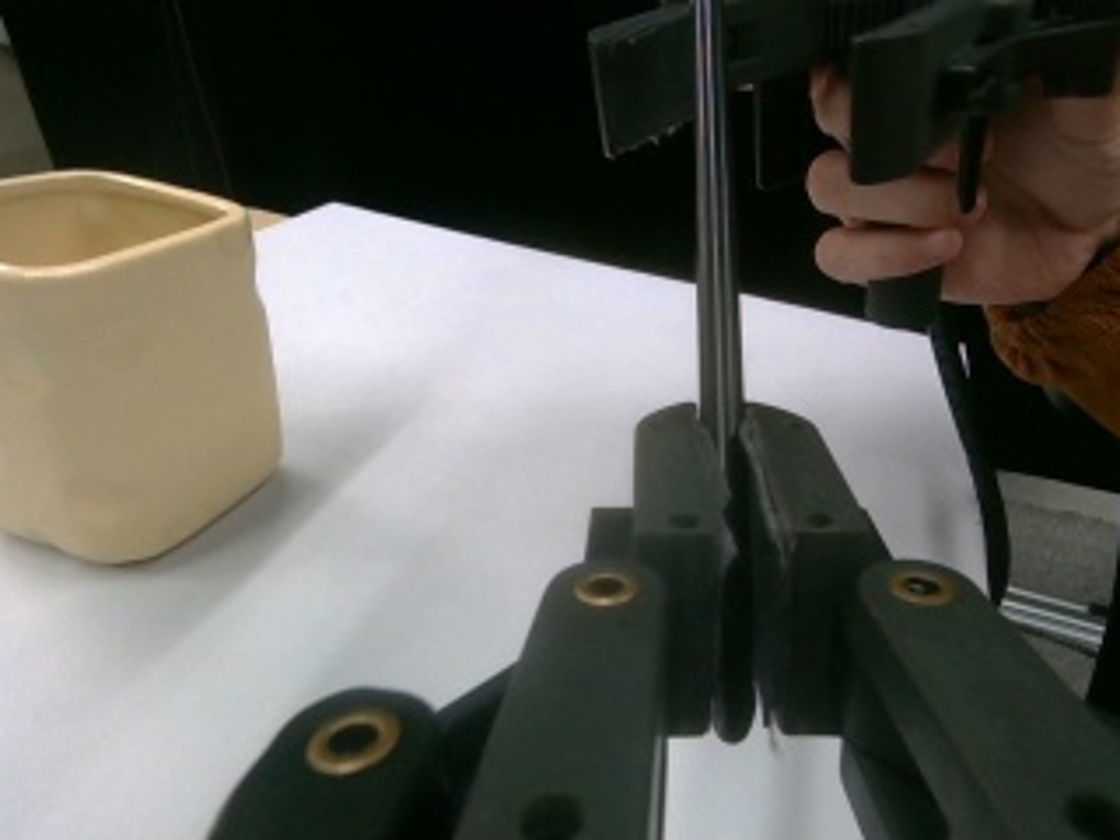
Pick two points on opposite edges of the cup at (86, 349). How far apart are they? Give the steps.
Actual size ≈ 14.0 cm
Opposite edges: (61, 174), (117, 562)
Size in the image = √((117 - 61)² + (562 - 174)²) = 392 px
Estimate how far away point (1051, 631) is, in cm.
122.5
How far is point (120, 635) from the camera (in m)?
0.24
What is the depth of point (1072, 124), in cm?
22.0
